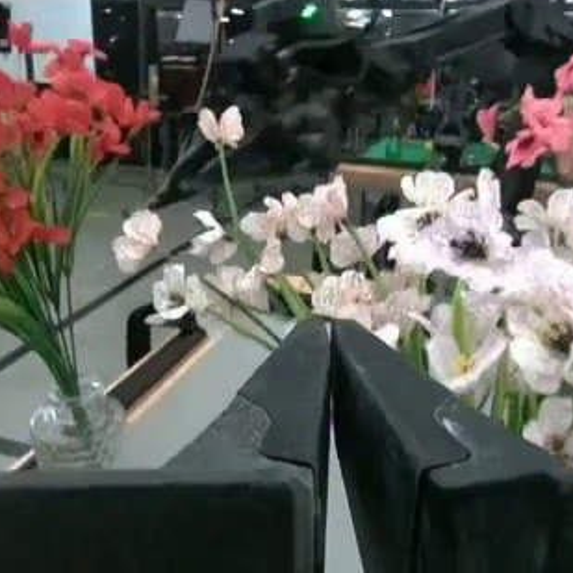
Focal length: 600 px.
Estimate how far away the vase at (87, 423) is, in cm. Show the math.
Physical size ~ 7.0 cm
Edge pixels: (30, 425), (122, 422)
Apparent size = sqrt((122 - 30)**2 + (425 - 422)**2) = 92 px
Distance = focal length * physical size / apparent size = 600 * 7.0 / 92 = 45.7 cm
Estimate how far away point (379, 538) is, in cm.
7.5
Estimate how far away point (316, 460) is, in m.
0.061
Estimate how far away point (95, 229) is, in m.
4.256
